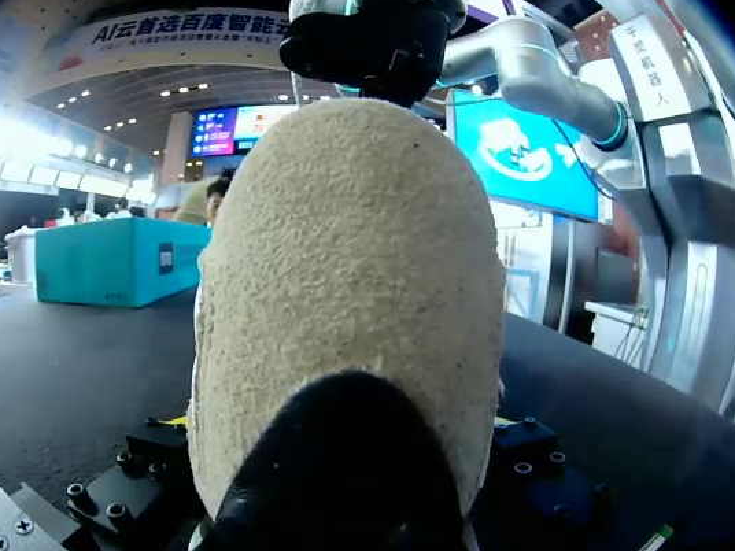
### Okay, how far behind the point at x=580, y=198 does the point at x=237, y=67 sit?
[a] 0.75 m
[b] 1.30 m
[c] 3.85 m
[d] 2.23 m
[c] 3.85 m

### Okay, how far behind the point at x=508, y=243 does the point at x=158, y=162 sit?
[a] 0.58 m
[b] 3.56 m
[c] 1.06 m
[d] 1.94 m
[d] 1.94 m

### Okay, how far behind the point at x=236, y=447 does the point at x=577, y=285 sit?
[a] 1.62 m
[b] 0.79 m
[a] 1.62 m

### Report the depth value at the point at x=517, y=265.
[a] 0.86 m
[b] 3.32 m
[c] 1.69 m
[d] 6.54 m
[b] 3.32 m

